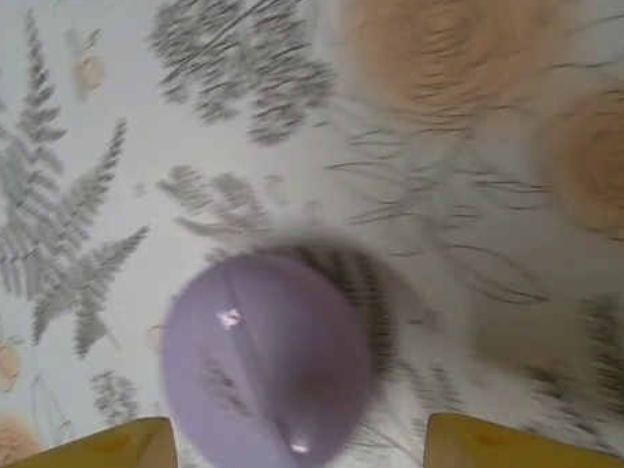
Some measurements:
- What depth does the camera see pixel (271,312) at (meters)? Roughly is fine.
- Approx. 0.10m.
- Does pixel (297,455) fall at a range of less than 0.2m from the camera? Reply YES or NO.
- YES.
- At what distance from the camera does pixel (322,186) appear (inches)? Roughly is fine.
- Approx. 5in.
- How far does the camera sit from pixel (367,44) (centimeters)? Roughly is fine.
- Approx. 11cm.
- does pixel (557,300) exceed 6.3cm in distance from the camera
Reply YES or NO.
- YES.
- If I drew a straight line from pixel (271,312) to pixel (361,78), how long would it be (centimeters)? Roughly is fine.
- Approx. 5cm.
